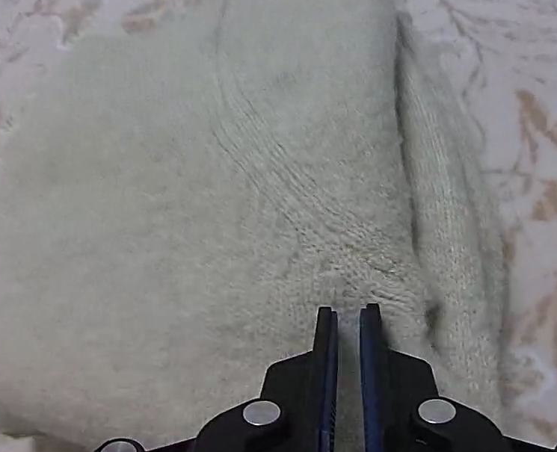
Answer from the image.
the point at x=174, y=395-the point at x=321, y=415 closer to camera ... the point at x=321, y=415
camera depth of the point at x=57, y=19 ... 0.475 metres
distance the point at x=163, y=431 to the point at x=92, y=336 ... 0.045 metres
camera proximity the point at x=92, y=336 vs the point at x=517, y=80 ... the point at x=92, y=336
